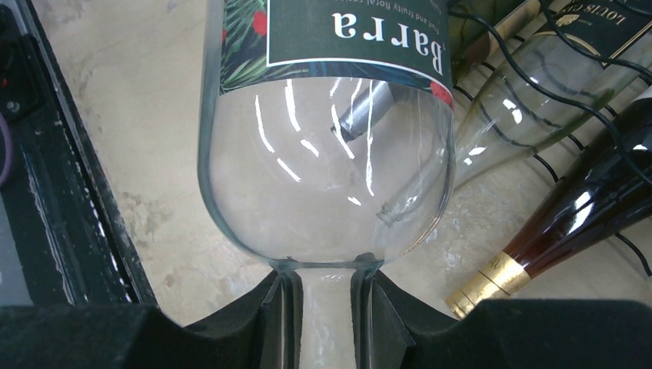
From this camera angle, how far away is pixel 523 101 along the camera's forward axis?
256mm

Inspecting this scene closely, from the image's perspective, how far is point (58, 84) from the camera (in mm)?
453

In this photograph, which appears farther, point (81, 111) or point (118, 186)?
point (81, 111)

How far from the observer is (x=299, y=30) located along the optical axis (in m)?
0.084

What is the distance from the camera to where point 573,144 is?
30.7cm

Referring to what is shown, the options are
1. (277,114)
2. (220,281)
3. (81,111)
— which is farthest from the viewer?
(81,111)

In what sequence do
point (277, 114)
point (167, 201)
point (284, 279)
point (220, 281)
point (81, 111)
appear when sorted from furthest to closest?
point (81, 111) > point (167, 201) > point (220, 281) > point (284, 279) > point (277, 114)

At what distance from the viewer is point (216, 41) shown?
98mm

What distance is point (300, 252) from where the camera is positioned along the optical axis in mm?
93

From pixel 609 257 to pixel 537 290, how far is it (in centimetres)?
6.7

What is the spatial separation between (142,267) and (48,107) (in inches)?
10.66

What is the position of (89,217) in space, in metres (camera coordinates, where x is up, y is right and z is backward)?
(-0.034, -0.292, -0.398)

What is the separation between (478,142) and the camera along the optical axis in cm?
26.7

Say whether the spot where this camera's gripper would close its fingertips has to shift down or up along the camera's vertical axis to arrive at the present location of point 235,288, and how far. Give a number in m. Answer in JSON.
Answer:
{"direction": "down", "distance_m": 0.068}

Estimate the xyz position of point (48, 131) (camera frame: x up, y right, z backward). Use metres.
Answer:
(0.076, -0.375, -0.437)

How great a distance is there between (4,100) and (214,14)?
1.791 ft

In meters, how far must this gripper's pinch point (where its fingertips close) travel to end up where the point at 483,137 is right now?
0.189

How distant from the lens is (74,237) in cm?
39.4

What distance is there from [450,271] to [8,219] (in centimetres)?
52.9

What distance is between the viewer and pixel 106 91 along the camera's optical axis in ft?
1.430

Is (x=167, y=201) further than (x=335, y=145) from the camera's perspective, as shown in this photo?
Yes

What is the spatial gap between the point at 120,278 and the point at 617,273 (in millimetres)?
494

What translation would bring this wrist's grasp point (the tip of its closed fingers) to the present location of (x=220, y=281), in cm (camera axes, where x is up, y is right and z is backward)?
(-6.3, -11.6, -20.6)

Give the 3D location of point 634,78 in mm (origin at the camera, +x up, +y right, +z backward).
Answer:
(84, 231, -252)

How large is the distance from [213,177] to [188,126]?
1.116ft

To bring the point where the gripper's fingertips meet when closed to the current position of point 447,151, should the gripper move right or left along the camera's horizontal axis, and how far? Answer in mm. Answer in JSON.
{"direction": "right", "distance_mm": 39}
